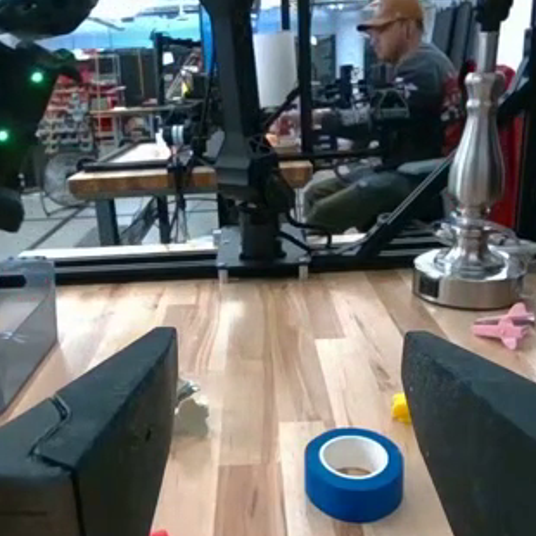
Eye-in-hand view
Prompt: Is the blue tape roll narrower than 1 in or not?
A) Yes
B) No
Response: B

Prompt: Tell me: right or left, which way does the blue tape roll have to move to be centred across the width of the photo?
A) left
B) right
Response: A

